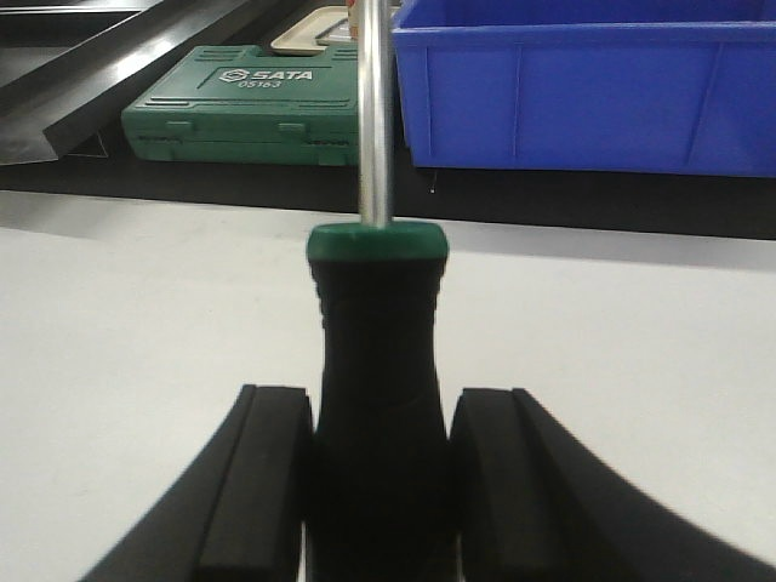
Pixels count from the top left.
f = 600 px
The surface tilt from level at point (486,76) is 85°.
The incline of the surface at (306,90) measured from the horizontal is 2°.
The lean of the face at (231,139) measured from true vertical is 2°.
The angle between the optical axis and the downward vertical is 50°.
